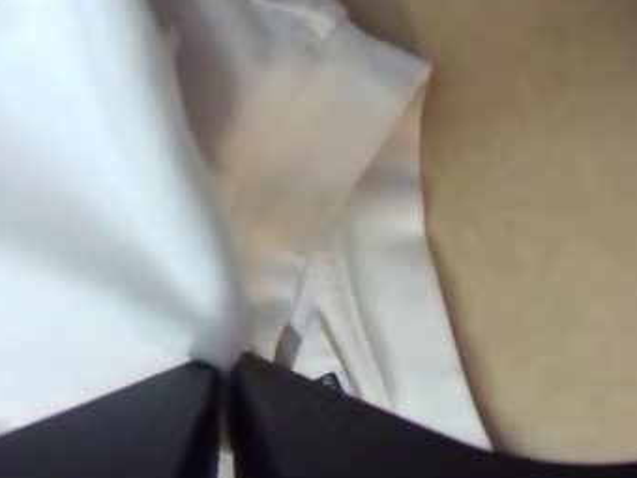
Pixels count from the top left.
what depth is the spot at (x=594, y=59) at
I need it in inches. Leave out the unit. 5.8
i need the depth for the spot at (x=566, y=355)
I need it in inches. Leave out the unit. 6.5
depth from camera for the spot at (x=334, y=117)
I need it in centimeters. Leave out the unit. 13.6
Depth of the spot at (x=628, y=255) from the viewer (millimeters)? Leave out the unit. 157
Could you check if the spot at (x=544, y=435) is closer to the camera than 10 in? Yes.
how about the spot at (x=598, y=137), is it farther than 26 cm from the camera No.
